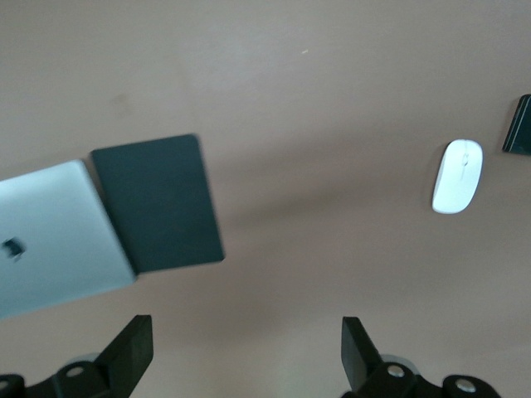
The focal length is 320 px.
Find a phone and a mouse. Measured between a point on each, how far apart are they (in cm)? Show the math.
Phone: at (518, 124), depth ≈ 46.1 cm
Mouse: at (457, 176), depth ≈ 47.4 cm
Offset in the image plane ≈ 10.9 cm
Depth offset = 47.4 − 46.1 = 1.3 cm
Straight-line distance = √(offset in the image plane² + depth offset²) = √(10.9² + 1.3²) = 11.0 cm
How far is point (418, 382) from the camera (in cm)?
10.1
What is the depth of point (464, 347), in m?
0.593
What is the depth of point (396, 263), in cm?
53.3
